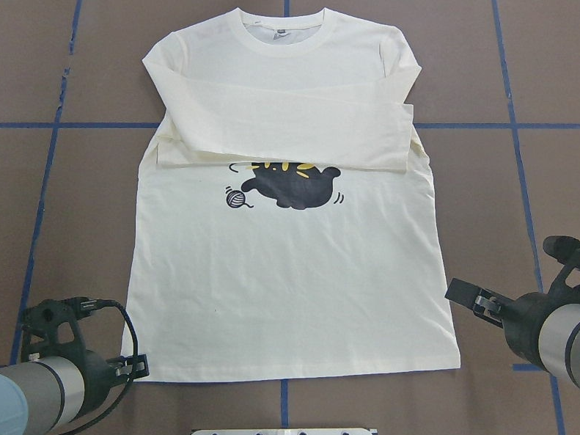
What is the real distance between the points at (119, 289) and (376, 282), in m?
0.400
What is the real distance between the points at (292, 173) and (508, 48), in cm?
48.1
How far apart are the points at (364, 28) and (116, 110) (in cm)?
47.7
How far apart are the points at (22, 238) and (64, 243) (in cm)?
6.8
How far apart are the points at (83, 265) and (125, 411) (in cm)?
22.9
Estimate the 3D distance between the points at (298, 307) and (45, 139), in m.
0.526
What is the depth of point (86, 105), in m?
0.905
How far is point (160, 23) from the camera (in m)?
0.974
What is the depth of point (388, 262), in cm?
81.3
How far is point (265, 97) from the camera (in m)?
0.908
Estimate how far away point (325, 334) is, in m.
0.770
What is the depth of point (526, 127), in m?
0.898
